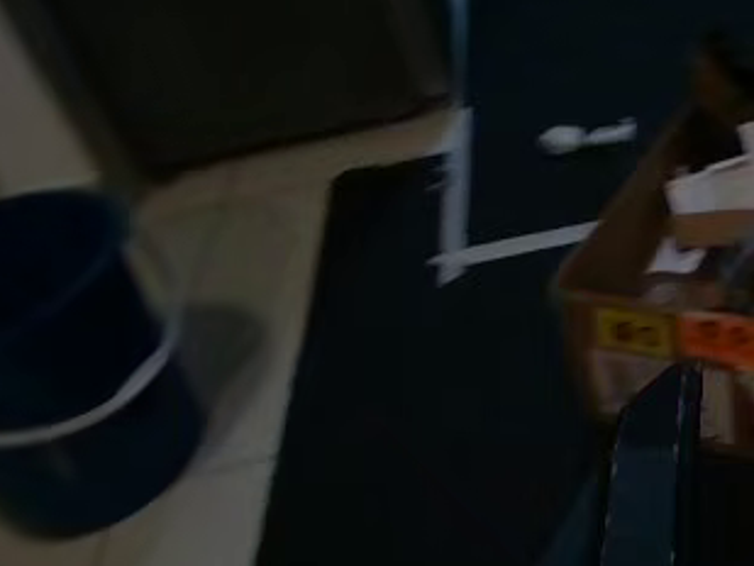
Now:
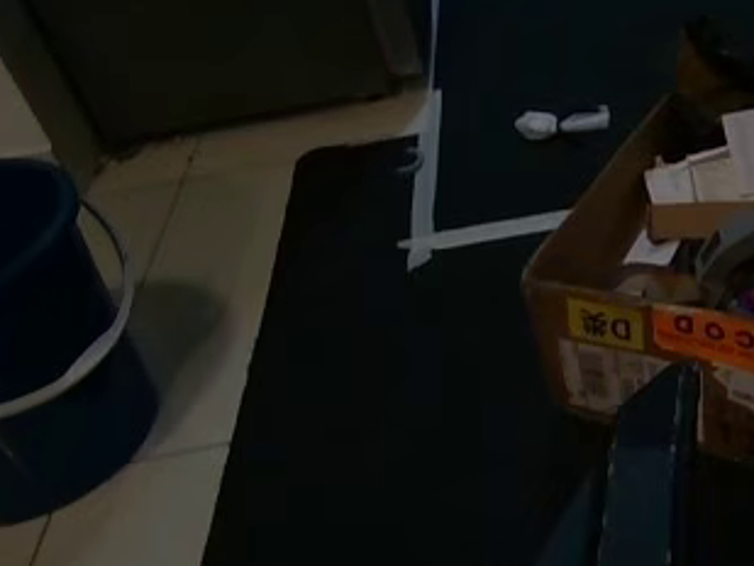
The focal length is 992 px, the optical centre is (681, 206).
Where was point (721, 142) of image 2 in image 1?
[740, 151]
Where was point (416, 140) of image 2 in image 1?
[443, 158]
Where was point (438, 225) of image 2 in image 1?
[469, 240]
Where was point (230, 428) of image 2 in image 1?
[274, 443]
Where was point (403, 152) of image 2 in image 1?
[432, 170]
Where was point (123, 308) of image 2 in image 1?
[170, 330]
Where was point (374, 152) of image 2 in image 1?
[405, 171]
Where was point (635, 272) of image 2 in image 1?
[660, 280]
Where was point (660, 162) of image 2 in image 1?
[681, 172]
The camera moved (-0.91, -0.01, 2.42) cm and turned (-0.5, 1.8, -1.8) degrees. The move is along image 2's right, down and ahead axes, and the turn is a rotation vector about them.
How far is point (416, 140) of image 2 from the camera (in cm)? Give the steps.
In image 1: (443, 158)
Lens distortion: small
With the camera's turn undone = (443, 158) rotated by (0.5, -1.8, 1.8) degrees = (411, 141)
Disparity in x = 411 − 416 = -5 px, too small to triangulate
Estimated depth ≈ 149.3 cm
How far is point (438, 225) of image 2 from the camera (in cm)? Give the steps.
In image 1: (469, 240)
Lens distortion: small
With the camera's turn undone = (469, 240) rotated by (0.5, -1.8, 1.8) degrees = (435, 224)
Disparity in x = 435 − 438 = -3 px, too small to triangulate
Estimated depth ≈ 131.7 cm
